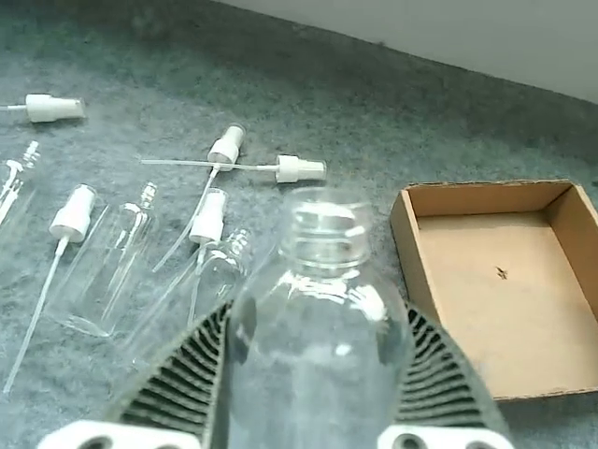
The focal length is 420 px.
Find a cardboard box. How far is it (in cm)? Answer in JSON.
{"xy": [499, 256], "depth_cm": 33.4}
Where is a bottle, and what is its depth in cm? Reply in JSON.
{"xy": [90, 303], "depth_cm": 28.3}
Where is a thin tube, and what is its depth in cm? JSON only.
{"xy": [63, 242], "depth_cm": 30.0}
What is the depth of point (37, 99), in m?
0.346
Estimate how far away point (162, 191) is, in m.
0.332
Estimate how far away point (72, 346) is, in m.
0.268
